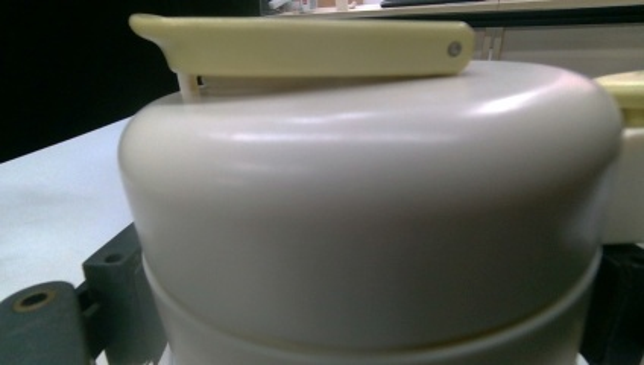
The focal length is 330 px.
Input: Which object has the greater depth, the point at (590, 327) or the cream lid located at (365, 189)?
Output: The point at (590, 327)
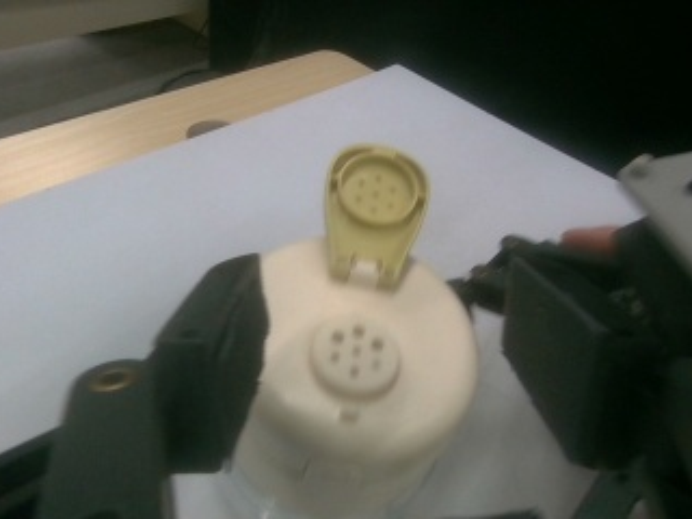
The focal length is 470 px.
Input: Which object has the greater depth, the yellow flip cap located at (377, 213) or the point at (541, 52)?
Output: The point at (541, 52)
